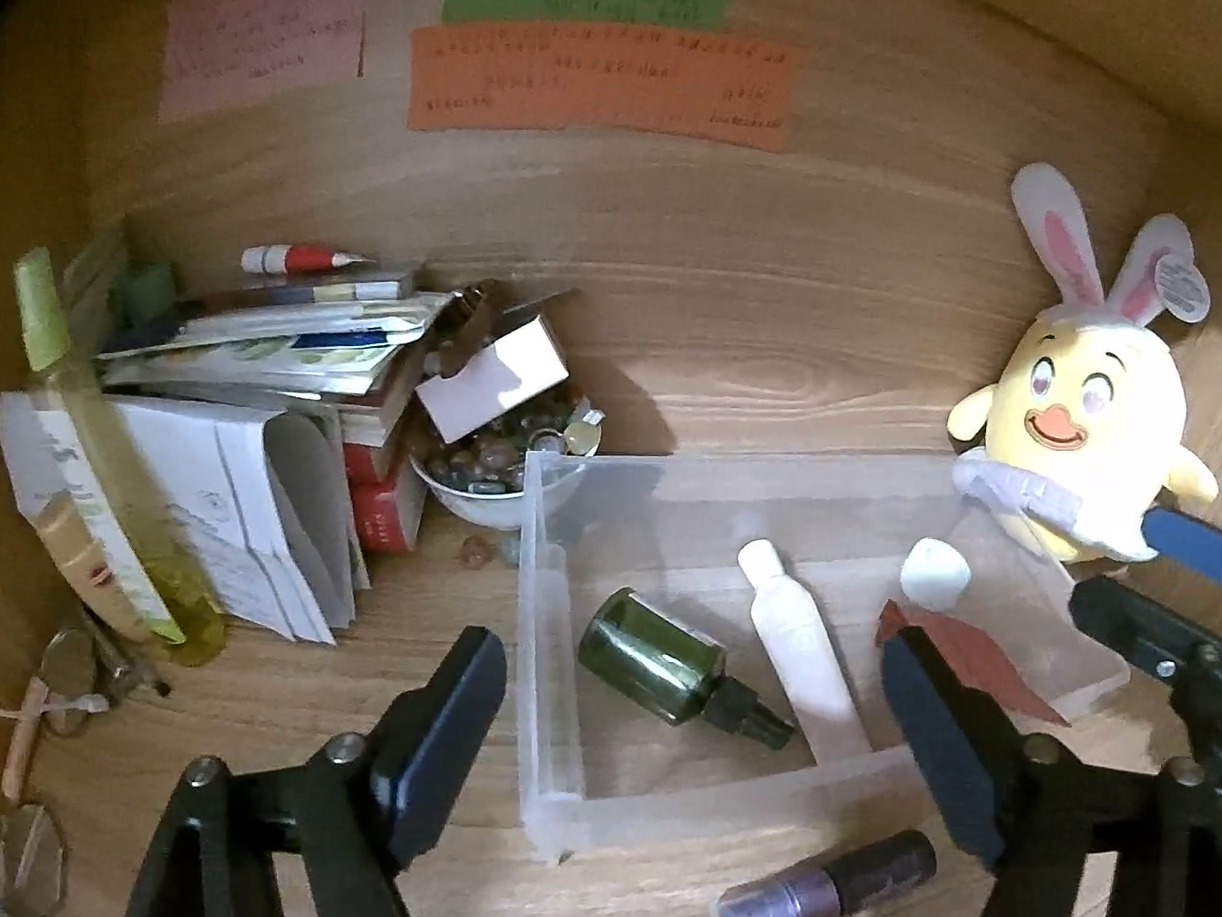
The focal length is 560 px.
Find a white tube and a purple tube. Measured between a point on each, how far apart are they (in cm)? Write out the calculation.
White tube: at (791, 617), depth ≈ 27.0 cm
Purple tube: at (832, 886), depth ≈ 16.4 cm
Offset across the image ≈ 8.3 cm
Depth offset = 27.0 - 16.4 = 10.6 cm
Distance = √(offset across the image² + depth offset²) = √(8.3² + 10.6²) = 13.5 cm
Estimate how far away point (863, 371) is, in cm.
38.2
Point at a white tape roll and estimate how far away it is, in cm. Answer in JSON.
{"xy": [937, 576], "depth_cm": 29.6}
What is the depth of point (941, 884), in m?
0.18
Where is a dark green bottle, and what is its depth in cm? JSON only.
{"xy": [668, 669], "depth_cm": 21.0}
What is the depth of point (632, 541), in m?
0.29
